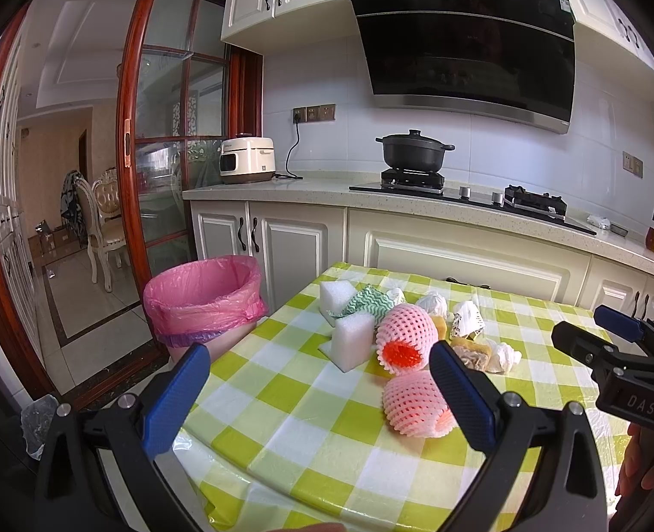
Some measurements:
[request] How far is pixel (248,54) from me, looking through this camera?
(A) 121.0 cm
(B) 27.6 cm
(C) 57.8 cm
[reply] A
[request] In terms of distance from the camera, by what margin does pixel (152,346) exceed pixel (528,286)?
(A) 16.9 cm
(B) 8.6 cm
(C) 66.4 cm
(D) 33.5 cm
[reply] C
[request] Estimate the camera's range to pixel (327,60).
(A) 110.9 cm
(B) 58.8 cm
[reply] A
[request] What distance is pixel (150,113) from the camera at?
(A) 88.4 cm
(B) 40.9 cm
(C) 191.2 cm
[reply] A
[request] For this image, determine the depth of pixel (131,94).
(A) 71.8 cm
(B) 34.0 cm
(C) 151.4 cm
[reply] A
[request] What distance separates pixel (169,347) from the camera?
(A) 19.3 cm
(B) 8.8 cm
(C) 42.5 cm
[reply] C
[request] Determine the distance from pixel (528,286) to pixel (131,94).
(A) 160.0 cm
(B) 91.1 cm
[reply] A
